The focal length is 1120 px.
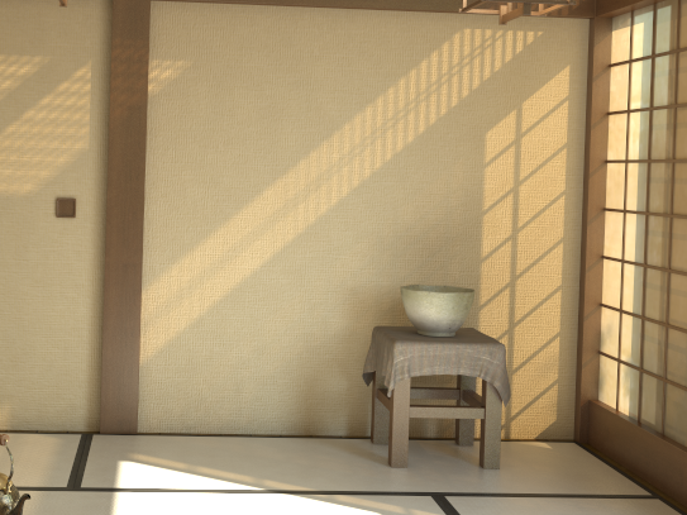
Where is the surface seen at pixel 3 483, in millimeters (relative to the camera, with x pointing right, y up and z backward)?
(-919, -613, -3000)

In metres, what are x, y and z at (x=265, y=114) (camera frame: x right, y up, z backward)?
(-0.41, 0.74, -5.77)

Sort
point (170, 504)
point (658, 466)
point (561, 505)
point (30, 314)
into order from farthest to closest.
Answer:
point (30, 314) > point (658, 466) > point (561, 505) > point (170, 504)

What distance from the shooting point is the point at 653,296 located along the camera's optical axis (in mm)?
5461

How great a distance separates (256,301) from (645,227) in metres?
1.95

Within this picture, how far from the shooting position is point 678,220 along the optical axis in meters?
5.21

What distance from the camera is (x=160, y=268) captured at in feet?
18.9

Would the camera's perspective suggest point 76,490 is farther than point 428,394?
No

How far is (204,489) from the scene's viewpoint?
483 centimetres

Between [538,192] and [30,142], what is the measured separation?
2.66 meters

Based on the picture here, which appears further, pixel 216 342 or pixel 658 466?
pixel 216 342

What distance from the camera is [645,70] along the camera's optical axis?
219 inches

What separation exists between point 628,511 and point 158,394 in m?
2.35

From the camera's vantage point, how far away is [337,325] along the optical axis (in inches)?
233

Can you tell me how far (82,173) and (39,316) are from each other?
0.77m

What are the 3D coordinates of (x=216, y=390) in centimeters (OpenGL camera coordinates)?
(-66, -69, -585)

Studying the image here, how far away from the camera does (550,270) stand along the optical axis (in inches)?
240

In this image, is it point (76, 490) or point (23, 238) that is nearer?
point (76, 490)

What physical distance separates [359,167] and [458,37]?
86 centimetres

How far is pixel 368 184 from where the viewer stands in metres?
5.89

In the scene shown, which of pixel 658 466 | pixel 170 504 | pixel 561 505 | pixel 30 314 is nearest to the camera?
pixel 170 504

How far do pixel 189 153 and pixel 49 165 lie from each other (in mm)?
716

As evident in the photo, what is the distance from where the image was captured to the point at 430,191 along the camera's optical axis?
5.95m
